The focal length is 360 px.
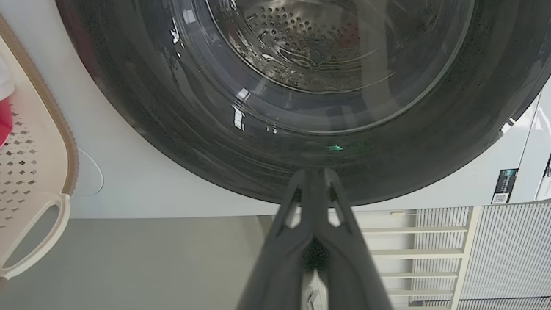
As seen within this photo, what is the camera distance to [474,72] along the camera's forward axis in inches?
14.50

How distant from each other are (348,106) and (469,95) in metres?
0.15

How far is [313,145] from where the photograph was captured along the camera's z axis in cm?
47.8

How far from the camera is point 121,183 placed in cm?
52.8

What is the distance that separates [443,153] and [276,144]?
0.22 m

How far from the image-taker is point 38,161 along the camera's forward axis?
496 millimetres

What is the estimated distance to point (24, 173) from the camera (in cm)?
50.1

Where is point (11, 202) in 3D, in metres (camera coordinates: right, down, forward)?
(-0.342, 0.061, 0.506)

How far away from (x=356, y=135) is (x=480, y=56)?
0.583 feet

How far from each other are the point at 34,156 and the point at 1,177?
0.177ft

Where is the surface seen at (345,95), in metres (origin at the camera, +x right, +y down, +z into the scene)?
(0.093, -0.077, 0.452)

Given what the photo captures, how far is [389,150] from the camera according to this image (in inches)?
17.75

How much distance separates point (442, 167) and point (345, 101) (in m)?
0.15

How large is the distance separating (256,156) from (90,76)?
21.1 centimetres

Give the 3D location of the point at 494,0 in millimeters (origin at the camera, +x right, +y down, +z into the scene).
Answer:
(217, -154, 318)

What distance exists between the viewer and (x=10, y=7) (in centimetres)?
43.0

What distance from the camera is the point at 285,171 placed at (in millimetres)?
483

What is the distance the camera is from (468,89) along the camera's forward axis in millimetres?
381
